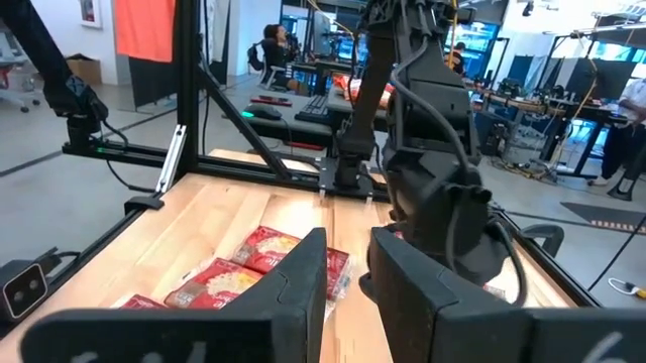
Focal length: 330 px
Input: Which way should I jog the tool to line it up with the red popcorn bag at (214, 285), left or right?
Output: left
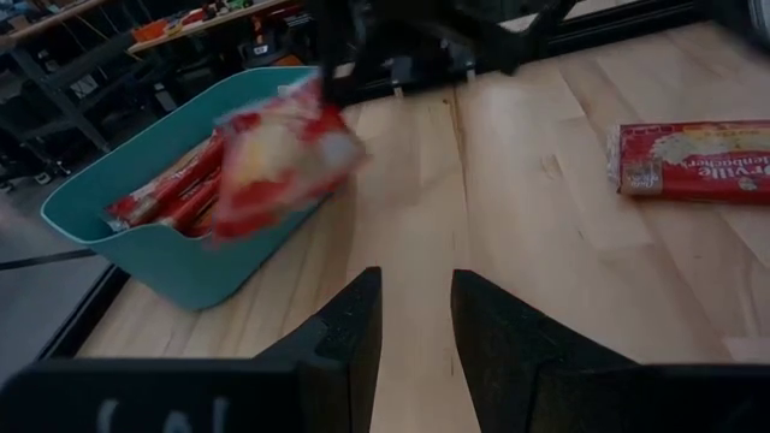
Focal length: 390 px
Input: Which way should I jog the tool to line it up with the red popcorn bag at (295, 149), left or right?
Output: left
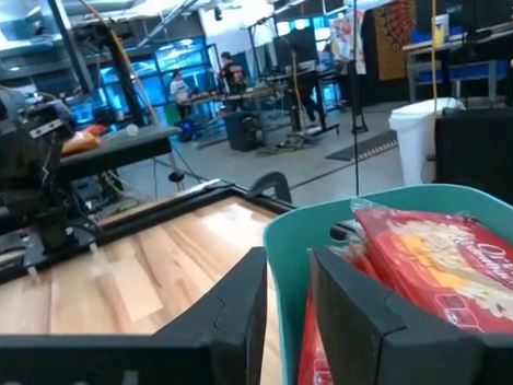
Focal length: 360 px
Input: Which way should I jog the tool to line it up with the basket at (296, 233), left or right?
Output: right
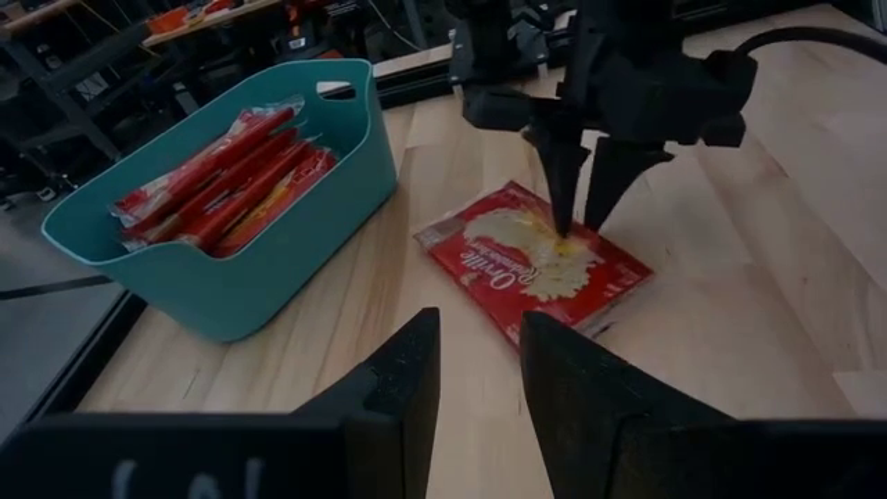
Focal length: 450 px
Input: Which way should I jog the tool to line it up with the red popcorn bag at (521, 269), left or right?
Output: right
